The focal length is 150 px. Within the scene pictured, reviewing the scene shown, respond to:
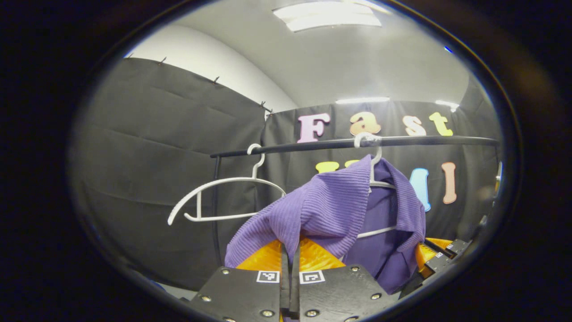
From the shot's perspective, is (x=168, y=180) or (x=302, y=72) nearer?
(x=168, y=180)

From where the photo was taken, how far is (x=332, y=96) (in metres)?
2.527

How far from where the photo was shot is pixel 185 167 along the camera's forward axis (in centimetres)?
70.7

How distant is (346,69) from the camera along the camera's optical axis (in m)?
1.648

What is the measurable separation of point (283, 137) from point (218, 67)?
3.782 ft

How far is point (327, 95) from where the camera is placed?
8.226ft

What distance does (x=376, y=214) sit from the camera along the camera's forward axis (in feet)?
0.641

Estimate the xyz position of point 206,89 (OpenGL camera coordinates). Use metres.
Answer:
(-0.647, 0.683, -0.875)

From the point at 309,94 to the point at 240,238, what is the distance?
299.6cm

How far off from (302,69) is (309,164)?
1.891 metres

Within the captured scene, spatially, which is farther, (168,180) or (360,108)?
(360,108)

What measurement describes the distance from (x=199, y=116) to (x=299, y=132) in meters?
0.822

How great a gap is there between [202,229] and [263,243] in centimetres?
87.6

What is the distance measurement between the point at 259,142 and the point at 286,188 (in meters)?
0.562

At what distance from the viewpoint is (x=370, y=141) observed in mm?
215

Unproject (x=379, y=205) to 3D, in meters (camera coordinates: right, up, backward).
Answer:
(0.161, -0.084, -0.201)

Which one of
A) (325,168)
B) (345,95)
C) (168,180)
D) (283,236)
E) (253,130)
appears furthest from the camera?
(345,95)

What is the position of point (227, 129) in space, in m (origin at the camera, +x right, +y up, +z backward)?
(-0.464, 0.309, -1.030)

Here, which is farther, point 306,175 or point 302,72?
point 302,72

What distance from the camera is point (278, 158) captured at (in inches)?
44.64

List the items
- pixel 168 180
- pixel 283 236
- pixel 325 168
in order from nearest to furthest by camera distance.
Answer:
pixel 283 236, pixel 168 180, pixel 325 168

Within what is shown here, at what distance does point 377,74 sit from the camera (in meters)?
1.557

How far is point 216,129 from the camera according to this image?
0.946m
